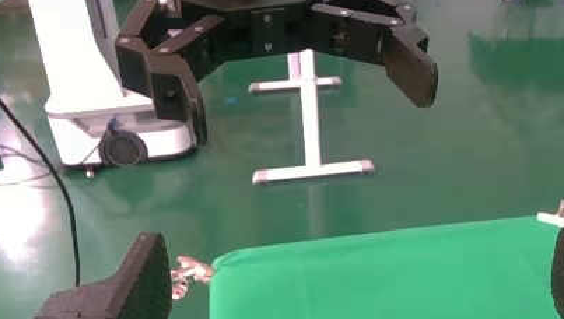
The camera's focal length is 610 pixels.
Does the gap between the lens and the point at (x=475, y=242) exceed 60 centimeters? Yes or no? yes
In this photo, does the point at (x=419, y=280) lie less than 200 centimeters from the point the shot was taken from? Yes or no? yes
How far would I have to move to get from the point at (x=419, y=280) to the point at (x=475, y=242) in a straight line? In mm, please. around 138 millimeters
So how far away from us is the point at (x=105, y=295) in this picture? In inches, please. around 4.7 inches
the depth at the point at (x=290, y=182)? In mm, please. around 2072 millimeters
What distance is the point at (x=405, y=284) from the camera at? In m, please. around 0.875 meters
